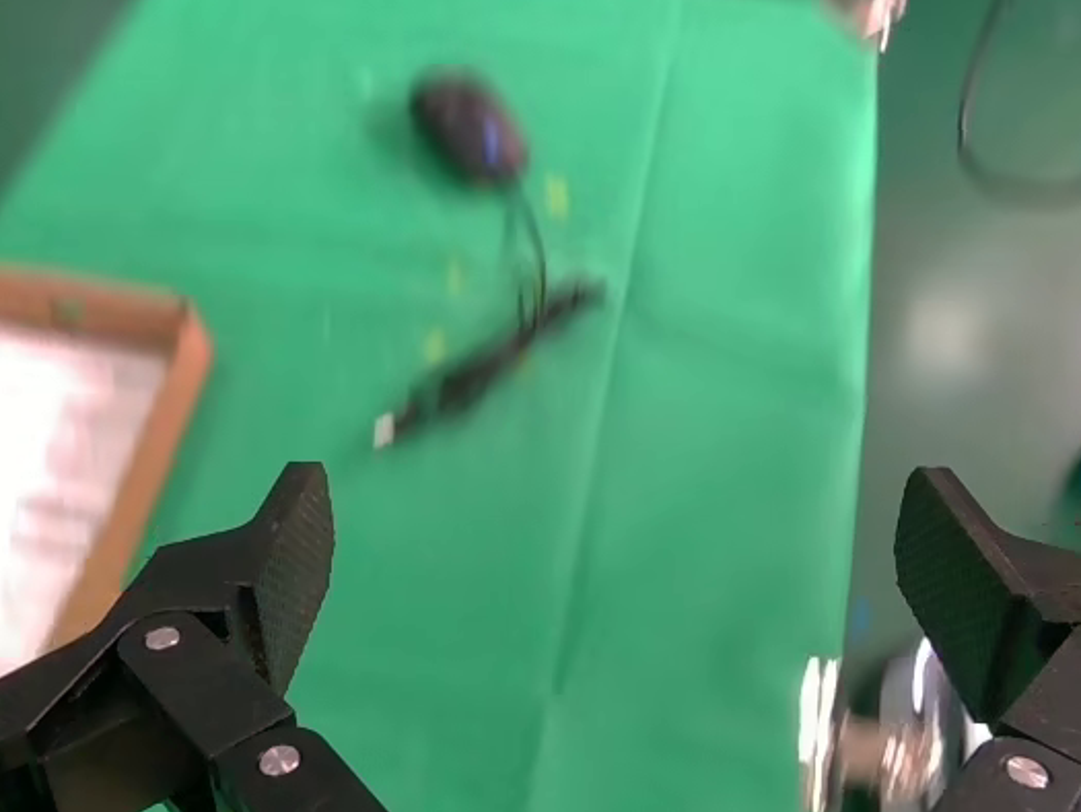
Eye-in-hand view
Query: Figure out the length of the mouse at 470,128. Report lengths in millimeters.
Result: 90 mm.
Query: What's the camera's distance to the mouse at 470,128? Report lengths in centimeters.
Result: 57.5 cm.
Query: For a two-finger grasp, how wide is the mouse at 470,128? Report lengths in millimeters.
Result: 53 mm.
